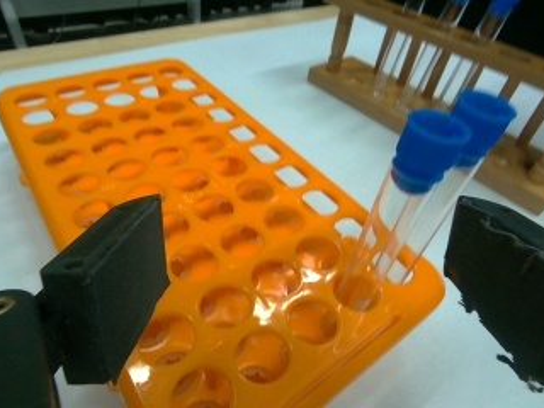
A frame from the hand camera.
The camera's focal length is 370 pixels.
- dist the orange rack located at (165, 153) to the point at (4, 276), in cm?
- I'd say 10.2 cm.
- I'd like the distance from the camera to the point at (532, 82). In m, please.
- Depth: 0.237 m.
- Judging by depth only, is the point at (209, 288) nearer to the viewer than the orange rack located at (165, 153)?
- Yep
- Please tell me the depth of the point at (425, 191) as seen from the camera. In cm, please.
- Roughly 10.1 cm.
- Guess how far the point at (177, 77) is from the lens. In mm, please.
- Estimated at 256 mm.
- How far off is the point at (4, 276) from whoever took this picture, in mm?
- Maybe 185 mm.
